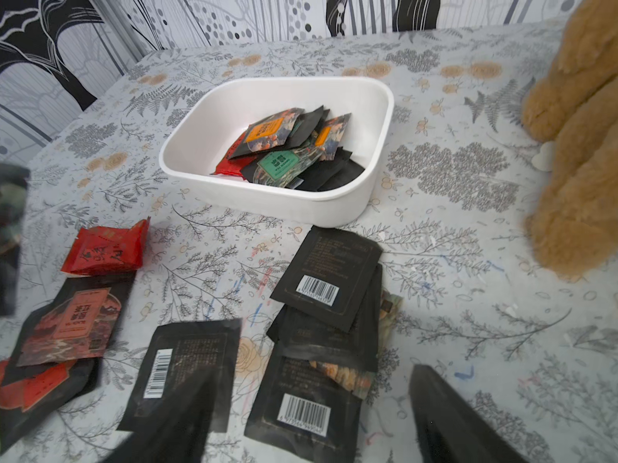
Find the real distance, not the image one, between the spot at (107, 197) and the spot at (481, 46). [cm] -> Estimated: 58.6 cm.
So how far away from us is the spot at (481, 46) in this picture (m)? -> Roughly 0.377 m from the viewpoint.
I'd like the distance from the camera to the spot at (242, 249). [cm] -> Depth: 28.3 cm.
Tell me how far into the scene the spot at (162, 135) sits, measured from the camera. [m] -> Around 0.440 m.
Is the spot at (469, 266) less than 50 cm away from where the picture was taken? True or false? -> True.
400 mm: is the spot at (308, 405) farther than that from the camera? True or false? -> False.
